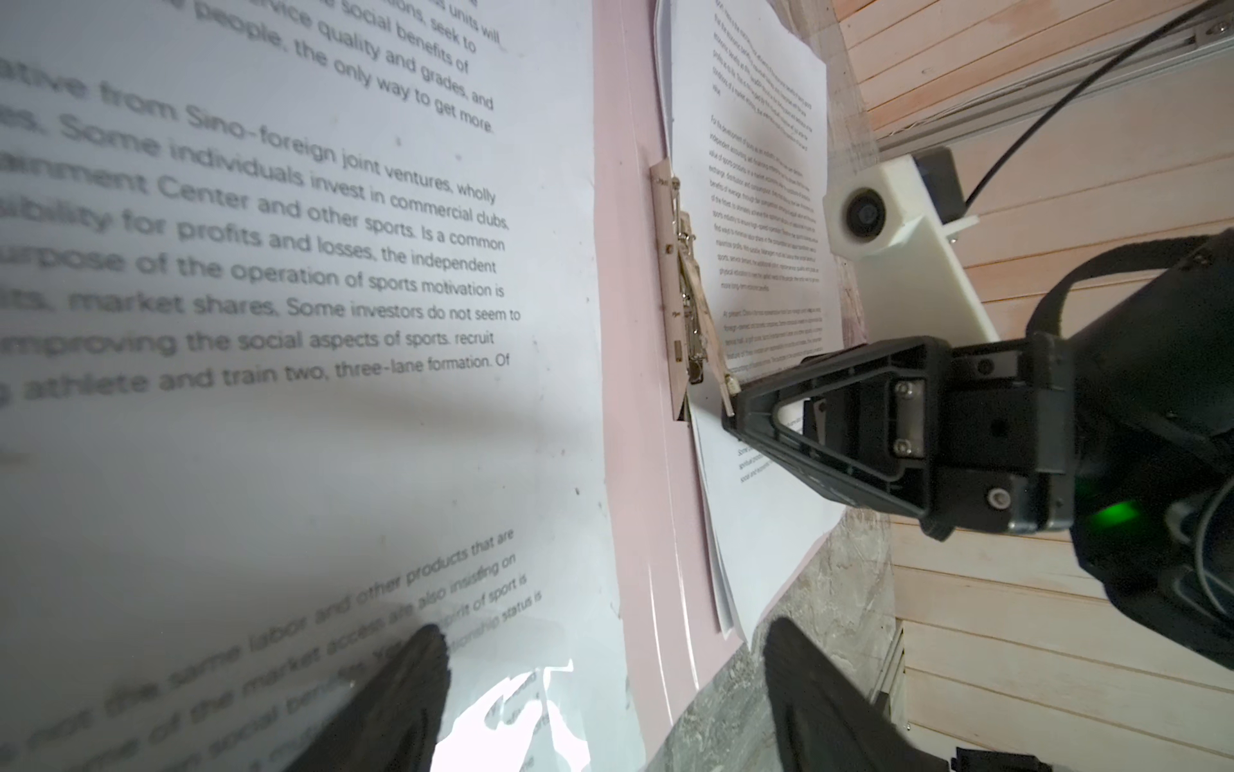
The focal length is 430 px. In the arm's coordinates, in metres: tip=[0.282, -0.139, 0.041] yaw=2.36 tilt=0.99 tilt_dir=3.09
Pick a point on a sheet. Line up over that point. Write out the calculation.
Sheet: pixel (302, 443)
Spot straight below the gripper: (507, 613)
Error right in the picture ≈ -0.049 m
Error up in the picture ≈ 0.041 m
Picture right, in the arm's axes = (cos(yaw), sin(yaw)) = (cos(2.36), sin(2.36)) = (-0.710, 0.704)
Picture up, in the arm's axes = (-sin(yaw), cos(yaw)) = (-0.704, -0.710)
Move = error right × picture right + error up × picture up = -0.049 × (-0.710, 0.704) + 0.041 × (-0.704, -0.710) = (0.006, -0.064) m
Target = tip + move = (0.282, -0.139) + (0.006, -0.064) = (0.288, -0.203) m
Distance to move = √(0.006² + (-0.064)²) = 0.064 m
Lined up before the move (within 0.02 m)? 0.064 ≥ 0.02, so no
